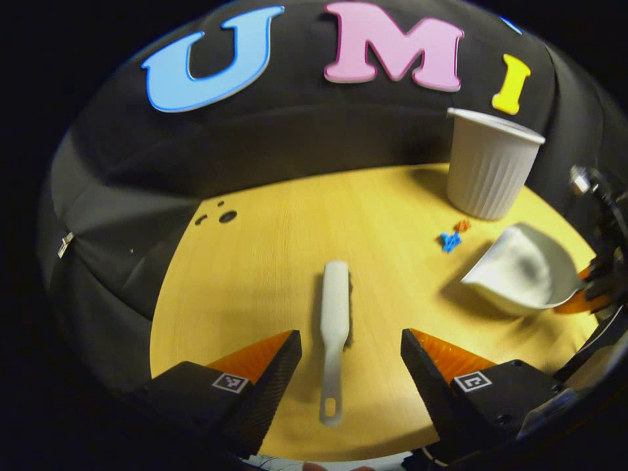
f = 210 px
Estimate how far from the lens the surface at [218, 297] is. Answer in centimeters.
Somewhere near 28.4 centimeters.
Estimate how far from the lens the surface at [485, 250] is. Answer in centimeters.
Somewhere near 26.2 centimeters.
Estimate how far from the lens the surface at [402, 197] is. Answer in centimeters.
Somewhere near 39.2 centimeters.
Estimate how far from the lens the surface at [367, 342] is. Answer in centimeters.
Somewhere near 20.8 centimeters.
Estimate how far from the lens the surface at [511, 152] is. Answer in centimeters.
Somewhere near 18.4 centimeters.
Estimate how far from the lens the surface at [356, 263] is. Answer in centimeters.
Somewhere near 29.3 centimeters.
